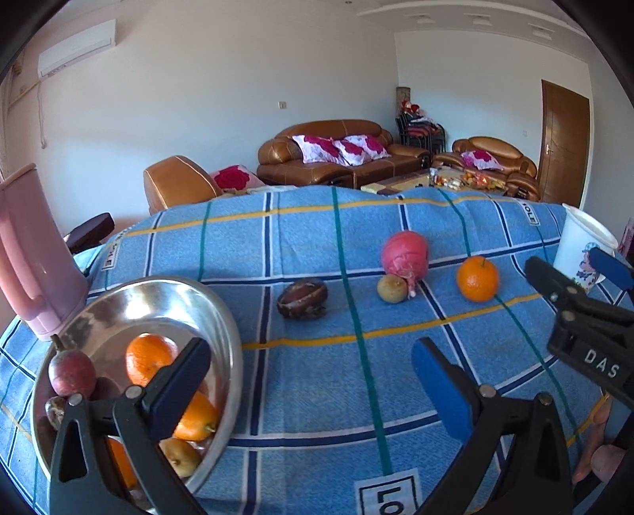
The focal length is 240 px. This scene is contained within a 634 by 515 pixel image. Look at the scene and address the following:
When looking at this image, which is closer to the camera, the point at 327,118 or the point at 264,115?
the point at 264,115

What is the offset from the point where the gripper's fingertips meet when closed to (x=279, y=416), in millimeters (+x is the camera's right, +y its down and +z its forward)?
(-19, 59, 5)

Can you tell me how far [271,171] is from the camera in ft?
7.26

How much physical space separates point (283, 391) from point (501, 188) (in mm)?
2311

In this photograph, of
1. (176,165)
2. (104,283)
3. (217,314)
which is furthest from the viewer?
(176,165)

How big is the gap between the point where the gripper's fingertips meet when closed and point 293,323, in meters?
0.07

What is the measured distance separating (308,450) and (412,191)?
0.946 ft

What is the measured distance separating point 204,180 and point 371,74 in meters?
3.48

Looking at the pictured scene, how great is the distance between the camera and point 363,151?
240.0 centimetres

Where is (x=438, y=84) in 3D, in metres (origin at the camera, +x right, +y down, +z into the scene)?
(2.127, -3.084, 2.676)

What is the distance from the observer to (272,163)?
225.3 cm

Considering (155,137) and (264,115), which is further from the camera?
(264,115)

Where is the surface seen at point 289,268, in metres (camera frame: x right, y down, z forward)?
(-0.021, -0.003, 0.253)

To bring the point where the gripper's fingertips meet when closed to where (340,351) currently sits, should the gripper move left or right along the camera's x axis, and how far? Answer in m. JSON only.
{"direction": "right", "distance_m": 0.023}

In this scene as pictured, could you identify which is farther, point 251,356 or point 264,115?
point 264,115

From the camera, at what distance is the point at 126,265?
252mm

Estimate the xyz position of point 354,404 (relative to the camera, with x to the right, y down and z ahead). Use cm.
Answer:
(2.9, 8.7, 14.0)

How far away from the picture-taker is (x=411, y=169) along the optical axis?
104.05 inches

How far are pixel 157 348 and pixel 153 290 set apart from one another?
93 mm

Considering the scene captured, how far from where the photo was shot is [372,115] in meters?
3.12

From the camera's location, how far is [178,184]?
1006mm

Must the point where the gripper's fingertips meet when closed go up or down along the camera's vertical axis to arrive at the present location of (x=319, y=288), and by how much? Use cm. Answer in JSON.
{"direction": "up", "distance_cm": 2.1}

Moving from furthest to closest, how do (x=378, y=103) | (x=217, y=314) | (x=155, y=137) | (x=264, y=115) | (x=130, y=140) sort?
1. (x=378, y=103)
2. (x=264, y=115)
3. (x=155, y=137)
4. (x=130, y=140)
5. (x=217, y=314)

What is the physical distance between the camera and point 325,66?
230.6 centimetres

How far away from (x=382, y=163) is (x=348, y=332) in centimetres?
259.7

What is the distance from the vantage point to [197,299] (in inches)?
7.59

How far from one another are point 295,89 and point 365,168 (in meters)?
1.33
